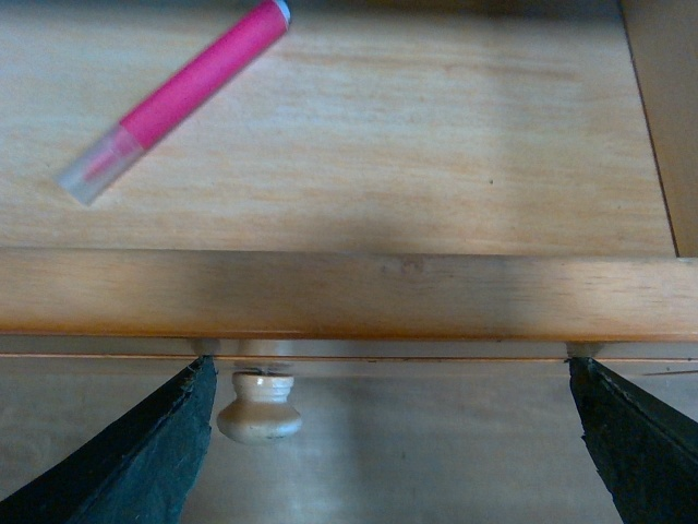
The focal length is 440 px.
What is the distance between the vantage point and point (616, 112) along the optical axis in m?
0.207

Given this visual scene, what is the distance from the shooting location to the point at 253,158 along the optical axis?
0.621 ft

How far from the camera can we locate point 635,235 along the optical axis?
189 mm

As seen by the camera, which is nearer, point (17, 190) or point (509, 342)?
point (509, 342)

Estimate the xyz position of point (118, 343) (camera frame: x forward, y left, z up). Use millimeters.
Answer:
(87, 47, -15)

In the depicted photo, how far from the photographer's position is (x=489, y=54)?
0.698 feet

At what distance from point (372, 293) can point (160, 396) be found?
0.044m

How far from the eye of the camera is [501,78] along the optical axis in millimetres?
210

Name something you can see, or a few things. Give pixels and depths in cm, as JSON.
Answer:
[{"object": "round knob", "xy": [261, 406], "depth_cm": 11.2}, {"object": "pink marker", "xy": [175, 100], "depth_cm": 18.3}]

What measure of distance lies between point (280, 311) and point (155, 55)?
0.175m

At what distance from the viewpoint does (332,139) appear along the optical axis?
0.194 m

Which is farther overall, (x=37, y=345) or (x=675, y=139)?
(x=675, y=139)

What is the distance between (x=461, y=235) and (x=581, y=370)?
0.330ft

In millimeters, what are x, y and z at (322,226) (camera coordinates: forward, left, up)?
(184, 12, 17)

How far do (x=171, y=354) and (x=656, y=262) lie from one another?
10.6 centimetres

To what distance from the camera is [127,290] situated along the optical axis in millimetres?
79

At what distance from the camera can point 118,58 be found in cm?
19.5
